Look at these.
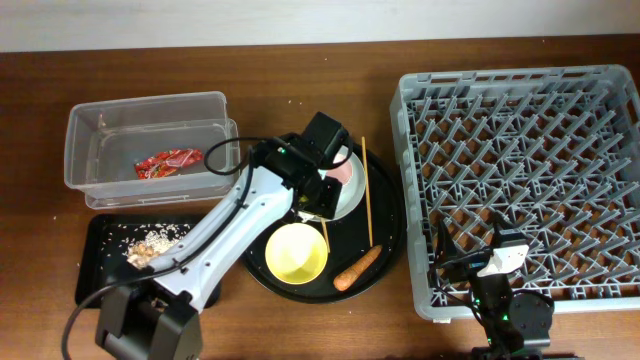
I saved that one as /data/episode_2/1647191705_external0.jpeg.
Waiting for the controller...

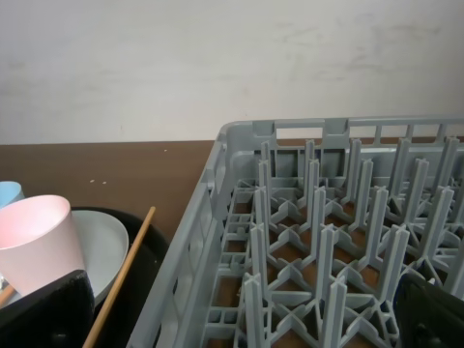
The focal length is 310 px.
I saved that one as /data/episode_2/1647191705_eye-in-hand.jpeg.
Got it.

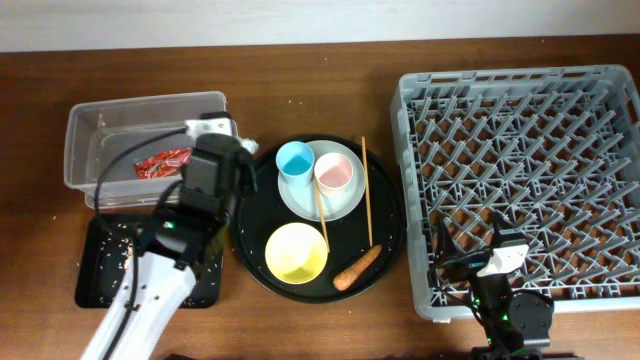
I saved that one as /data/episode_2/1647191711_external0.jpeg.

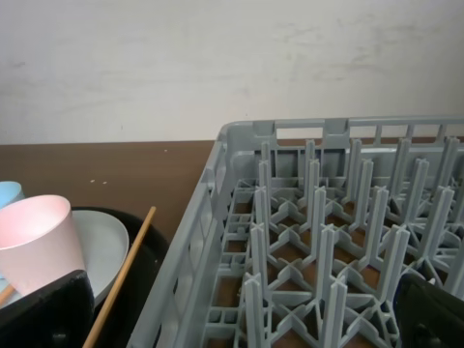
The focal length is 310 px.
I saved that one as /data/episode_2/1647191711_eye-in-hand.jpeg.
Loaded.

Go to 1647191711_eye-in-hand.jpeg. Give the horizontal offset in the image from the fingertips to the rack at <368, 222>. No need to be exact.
12 cm right.

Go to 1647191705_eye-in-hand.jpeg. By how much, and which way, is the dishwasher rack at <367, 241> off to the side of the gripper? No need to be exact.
13 cm right.

